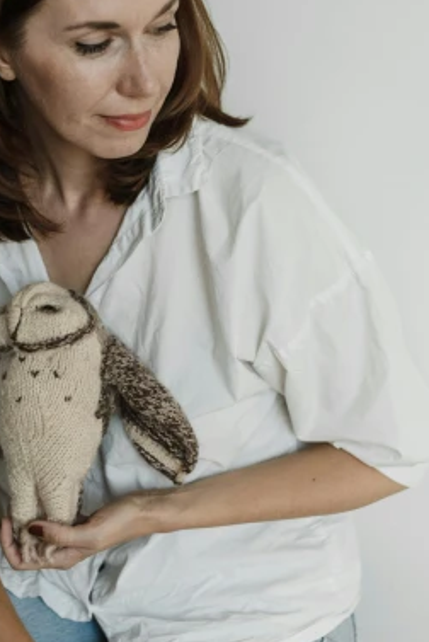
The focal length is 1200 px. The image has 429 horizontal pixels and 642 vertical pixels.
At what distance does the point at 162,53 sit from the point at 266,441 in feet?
1.25

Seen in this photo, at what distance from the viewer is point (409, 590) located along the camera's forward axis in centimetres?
129

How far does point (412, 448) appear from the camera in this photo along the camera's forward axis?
1.08 m

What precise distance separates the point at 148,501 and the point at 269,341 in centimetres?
18

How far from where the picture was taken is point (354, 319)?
41.7 inches

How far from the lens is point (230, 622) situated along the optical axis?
1.11m

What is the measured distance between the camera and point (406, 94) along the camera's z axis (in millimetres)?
1153

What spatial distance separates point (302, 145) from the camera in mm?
1228

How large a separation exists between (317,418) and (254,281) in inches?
5.5

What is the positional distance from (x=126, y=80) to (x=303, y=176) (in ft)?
0.62

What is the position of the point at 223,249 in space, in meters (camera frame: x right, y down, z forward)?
(0.01, -0.06, 1.07)

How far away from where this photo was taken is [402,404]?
107 cm

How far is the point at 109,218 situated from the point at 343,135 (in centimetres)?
25

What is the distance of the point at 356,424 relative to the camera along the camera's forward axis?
108 cm

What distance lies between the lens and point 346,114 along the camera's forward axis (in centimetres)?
119

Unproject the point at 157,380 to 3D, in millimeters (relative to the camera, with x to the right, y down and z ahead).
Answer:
(-51, 53, 1075)

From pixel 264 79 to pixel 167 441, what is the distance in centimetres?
40

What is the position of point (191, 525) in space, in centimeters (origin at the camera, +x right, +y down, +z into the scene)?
(-2, 18, 109)
